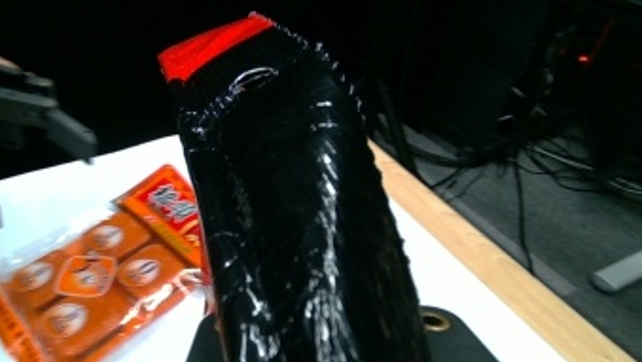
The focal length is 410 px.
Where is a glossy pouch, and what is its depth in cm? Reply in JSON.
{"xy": [313, 290], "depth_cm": 5.7}
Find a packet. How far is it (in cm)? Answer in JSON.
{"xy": [82, 289], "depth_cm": 39.5}
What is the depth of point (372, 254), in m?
0.062
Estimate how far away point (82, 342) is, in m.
0.360
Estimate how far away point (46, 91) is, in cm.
29.7
